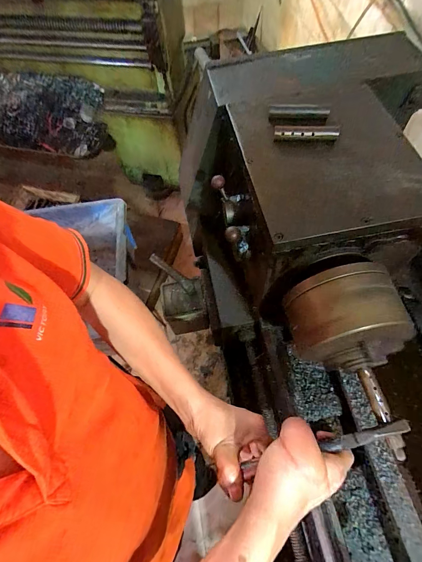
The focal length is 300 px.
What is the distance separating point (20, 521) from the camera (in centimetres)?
16.1

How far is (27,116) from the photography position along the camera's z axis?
166.2 cm

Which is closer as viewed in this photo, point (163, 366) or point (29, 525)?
point (29, 525)

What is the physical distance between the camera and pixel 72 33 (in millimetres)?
1176

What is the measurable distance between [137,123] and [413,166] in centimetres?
142.5

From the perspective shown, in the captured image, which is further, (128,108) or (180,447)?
(128,108)

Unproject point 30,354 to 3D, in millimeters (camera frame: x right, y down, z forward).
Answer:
(-127, 52, 215)

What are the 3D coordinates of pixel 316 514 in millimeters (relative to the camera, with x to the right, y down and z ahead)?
(129, 284, 369)

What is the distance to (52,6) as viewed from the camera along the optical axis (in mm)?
1110

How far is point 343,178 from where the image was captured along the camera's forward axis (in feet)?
1.13

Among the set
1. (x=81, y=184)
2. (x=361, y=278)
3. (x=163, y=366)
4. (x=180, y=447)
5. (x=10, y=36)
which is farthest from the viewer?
(x=81, y=184)

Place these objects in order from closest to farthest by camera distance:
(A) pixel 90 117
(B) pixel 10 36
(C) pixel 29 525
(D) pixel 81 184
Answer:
(C) pixel 29 525
(B) pixel 10 36
(A) pixel 90 117
(D) pixel 81 184

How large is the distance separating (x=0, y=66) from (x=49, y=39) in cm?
36.1

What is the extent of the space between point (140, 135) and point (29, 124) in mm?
635

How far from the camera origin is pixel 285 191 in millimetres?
350

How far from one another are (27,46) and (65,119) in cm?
41.8

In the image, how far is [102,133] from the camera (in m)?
1.67

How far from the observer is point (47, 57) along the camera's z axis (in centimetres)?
130.2

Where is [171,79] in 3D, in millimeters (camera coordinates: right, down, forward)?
(-172, -880, 1325)

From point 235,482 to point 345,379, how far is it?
9.30 inches

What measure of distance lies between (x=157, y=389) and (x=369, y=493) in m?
0.32

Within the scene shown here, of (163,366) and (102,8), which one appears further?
(102,8)

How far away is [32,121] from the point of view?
1661 millimetres
